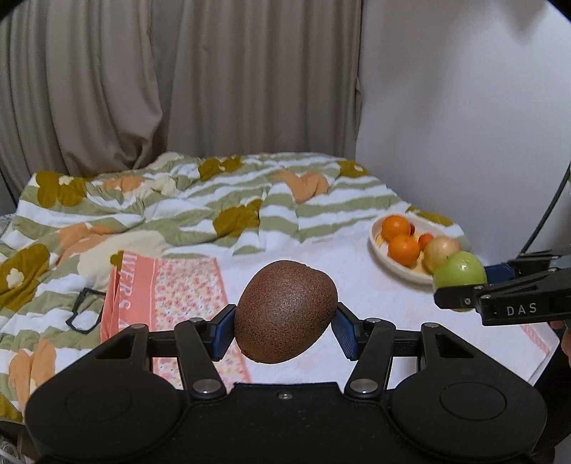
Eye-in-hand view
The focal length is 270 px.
Suppose a robot must pull the plate near (x=415, y=276), not push it, so it ends up further off-centre in the image. Which side of the plate near (x=415, y=276) should the gripper hold, left or right?
Right.
Say someone nudges the plate near (x=415, y=276) straight away from the middle of the picture. Would it slide right or left?
Right.
